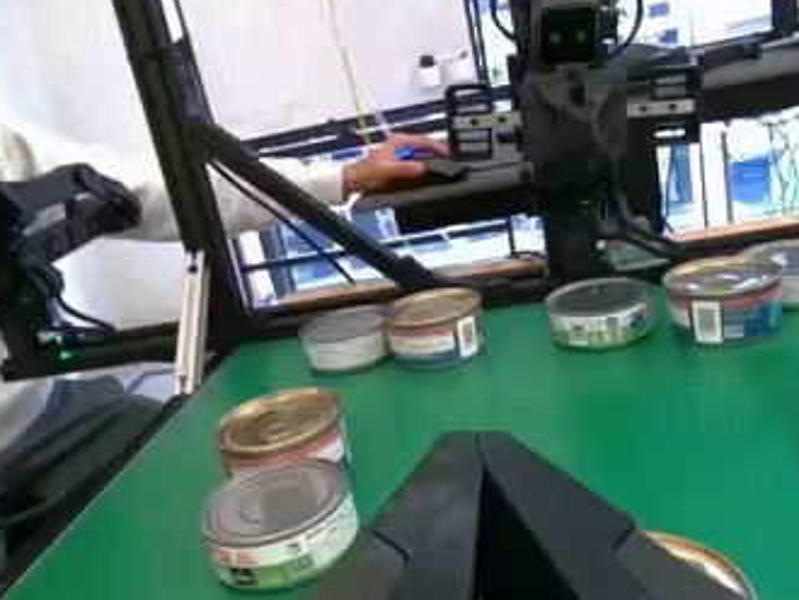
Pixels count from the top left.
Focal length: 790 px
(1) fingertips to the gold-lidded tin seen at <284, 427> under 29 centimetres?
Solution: nope
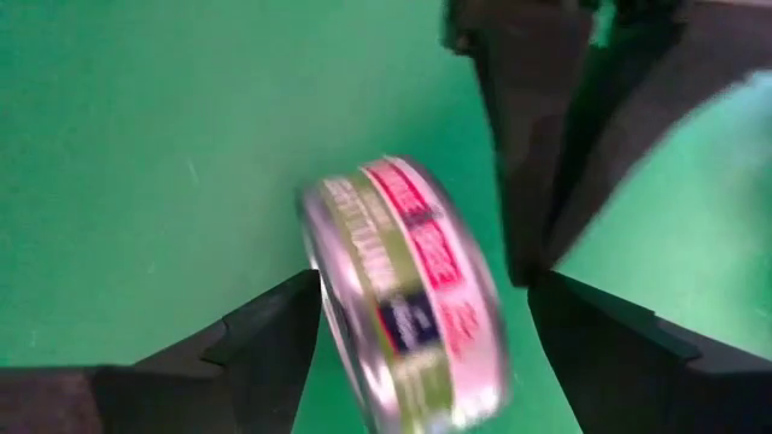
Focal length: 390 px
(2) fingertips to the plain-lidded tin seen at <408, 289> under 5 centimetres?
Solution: yep
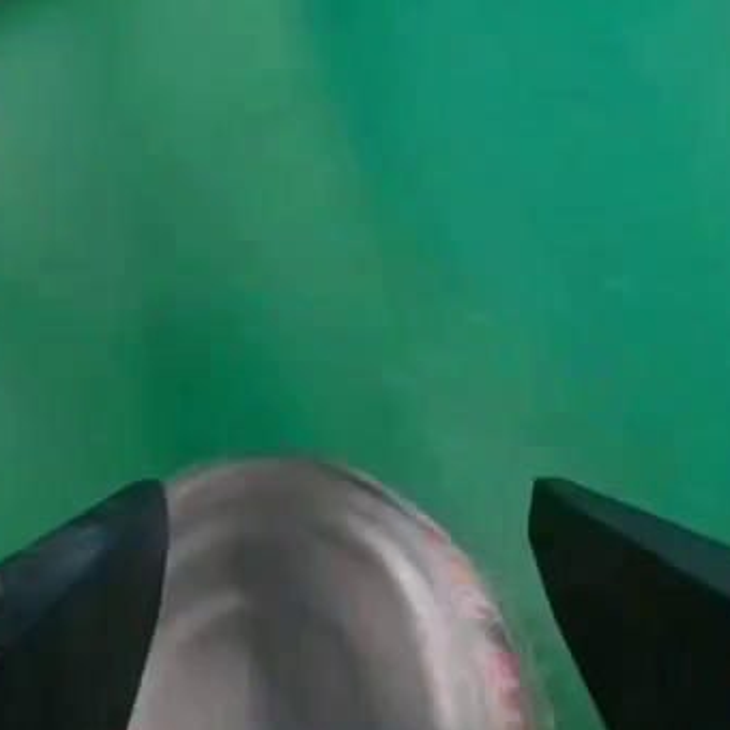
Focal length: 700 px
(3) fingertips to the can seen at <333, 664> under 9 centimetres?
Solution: yep
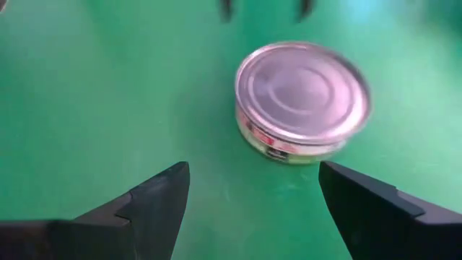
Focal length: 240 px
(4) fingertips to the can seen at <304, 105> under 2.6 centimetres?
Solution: nope
